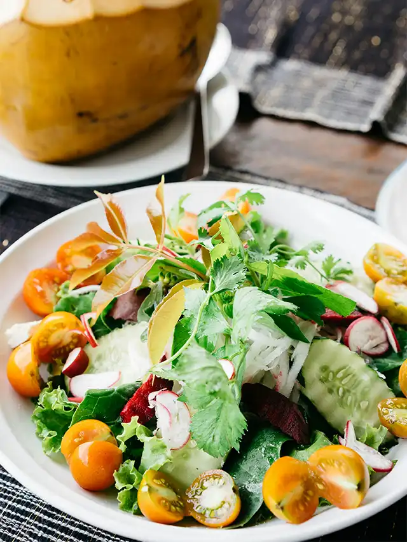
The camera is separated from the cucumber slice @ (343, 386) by 18.2 inches.
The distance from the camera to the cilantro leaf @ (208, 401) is 16.0 inches.
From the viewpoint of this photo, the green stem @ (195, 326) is 17.0 inches away.
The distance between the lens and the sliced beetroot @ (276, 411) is 17.3 inches.
